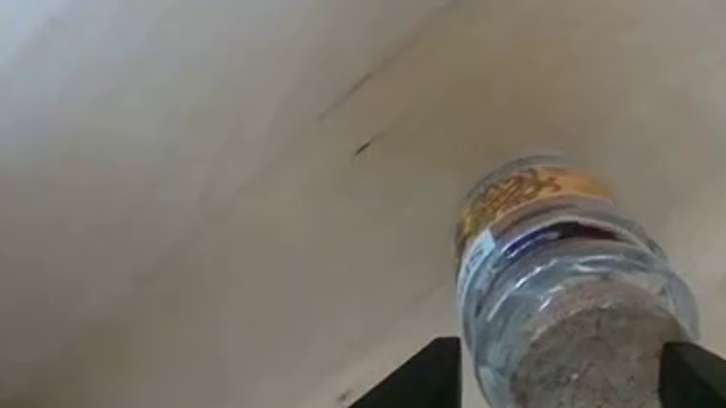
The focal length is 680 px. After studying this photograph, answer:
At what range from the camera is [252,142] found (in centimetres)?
15.1

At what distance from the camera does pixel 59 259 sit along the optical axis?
0.540ft

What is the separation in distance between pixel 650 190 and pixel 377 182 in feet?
0.206

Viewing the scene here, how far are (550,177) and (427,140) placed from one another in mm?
28

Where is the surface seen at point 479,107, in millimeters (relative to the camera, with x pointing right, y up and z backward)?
(25, 21, -144)

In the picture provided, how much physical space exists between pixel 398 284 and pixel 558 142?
0.050 m

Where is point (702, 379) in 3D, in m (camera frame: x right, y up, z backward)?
(0.044, -0.023, -0.080)

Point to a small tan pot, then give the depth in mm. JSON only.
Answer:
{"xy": [566, 296], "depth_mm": 99}

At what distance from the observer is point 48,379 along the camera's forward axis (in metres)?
0.176

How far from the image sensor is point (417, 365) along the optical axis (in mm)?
91

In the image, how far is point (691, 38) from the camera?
135 mm

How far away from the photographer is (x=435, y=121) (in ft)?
0.480

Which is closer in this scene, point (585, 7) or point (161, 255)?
point (585, 7)

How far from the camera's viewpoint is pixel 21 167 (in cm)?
15.7

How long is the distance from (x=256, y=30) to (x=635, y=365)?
97 mm

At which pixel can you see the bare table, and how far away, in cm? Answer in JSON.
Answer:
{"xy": [125, 103], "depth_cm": 15.0}

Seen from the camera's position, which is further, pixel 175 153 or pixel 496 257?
pixel 175 153

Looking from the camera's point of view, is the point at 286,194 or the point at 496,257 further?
the point at 286,194

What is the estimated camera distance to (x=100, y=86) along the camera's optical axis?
0.149 meters
